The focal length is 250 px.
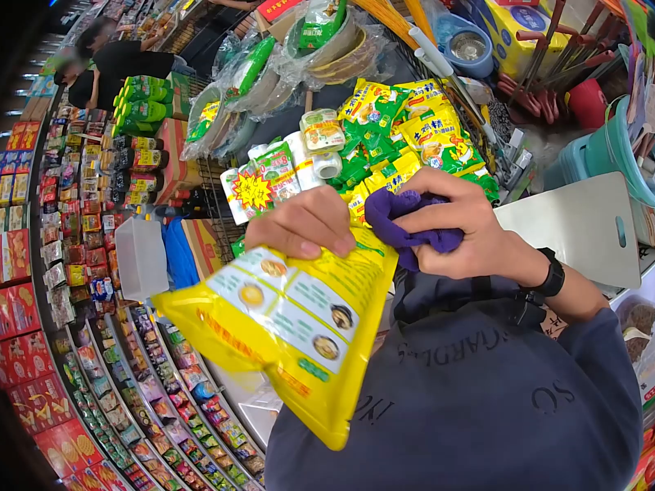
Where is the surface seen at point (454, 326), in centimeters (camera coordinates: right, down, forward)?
(17.2, 11.3, 30.1)

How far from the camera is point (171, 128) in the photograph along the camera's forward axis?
76.9 centimetres

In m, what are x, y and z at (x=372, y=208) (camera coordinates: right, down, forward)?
(0.039, -0.033, 0.215)

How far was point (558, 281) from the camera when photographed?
19.8 cm

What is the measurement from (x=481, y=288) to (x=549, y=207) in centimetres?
61.8

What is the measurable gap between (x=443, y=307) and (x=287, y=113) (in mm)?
790

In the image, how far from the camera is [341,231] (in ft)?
0.640

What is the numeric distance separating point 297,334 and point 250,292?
36 mm

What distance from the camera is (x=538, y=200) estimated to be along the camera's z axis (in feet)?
2.098

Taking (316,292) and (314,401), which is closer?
(314,401)

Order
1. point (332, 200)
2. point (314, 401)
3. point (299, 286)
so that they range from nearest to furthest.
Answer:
point (314, 401) → point (299, 286) → point (332, 200)

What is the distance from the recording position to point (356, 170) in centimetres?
67.4

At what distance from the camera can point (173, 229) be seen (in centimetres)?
81.2

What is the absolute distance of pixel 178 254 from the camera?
791mm

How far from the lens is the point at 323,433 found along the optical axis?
0.352 ft

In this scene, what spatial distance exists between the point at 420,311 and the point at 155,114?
1.104 metres

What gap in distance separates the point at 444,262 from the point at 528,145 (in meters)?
1.282

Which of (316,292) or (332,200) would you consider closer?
(316,292)

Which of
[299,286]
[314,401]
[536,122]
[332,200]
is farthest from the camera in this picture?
[536,122]

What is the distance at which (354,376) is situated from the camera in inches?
5.54

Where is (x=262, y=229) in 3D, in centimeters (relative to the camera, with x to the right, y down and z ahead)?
(-4.5, -1.1, 16.8)

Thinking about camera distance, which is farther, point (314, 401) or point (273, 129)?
point (273, 129)

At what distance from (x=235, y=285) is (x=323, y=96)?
31.63 inches
